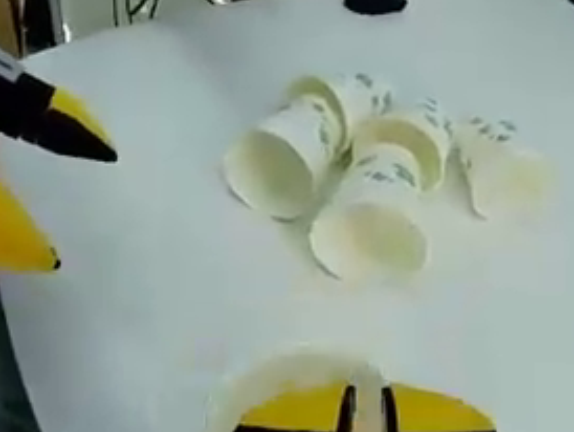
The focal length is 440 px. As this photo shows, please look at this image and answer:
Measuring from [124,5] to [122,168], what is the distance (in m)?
2.329

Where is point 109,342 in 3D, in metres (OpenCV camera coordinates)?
(-0.112, 0.080, 0.252)

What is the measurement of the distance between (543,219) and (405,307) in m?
0.167

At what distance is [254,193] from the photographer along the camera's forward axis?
32.1cm

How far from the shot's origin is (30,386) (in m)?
0.225

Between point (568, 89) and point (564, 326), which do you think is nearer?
point (564, 326)

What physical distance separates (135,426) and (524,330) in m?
0.259

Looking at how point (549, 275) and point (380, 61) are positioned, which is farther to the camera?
point (380, 61)

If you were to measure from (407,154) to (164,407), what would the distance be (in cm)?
23.1

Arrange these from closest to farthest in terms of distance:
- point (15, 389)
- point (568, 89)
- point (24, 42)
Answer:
1. point (15, 389)
2. point (568, 89)
3. point (24, 42)

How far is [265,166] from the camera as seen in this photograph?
0.302 meters

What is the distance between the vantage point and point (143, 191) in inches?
13.09

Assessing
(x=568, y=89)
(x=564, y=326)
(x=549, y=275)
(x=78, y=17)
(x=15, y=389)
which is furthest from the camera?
(x=78, y=17)

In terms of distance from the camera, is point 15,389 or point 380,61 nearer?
point 15,389

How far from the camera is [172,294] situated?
278 millimetres

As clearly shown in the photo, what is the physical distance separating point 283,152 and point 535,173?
0.199 meters

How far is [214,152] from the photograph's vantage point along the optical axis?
367mm

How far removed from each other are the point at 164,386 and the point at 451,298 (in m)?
0.196

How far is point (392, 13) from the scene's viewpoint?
0.592 metres

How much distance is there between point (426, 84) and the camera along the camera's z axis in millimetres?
465

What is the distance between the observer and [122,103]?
40.0cm

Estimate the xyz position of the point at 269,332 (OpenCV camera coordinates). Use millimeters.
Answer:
(-12, 72, 266)

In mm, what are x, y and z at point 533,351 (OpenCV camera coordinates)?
(164, 98, 259)
